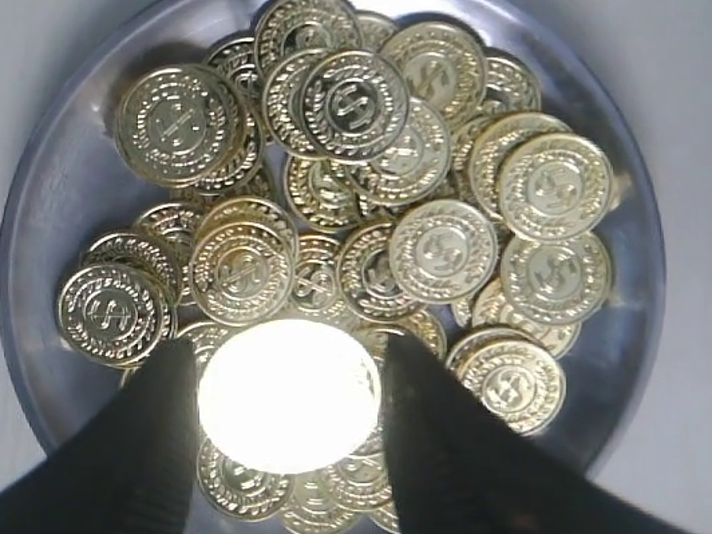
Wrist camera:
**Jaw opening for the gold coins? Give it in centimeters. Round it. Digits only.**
3

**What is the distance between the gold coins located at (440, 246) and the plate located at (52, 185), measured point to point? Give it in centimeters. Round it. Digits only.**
12

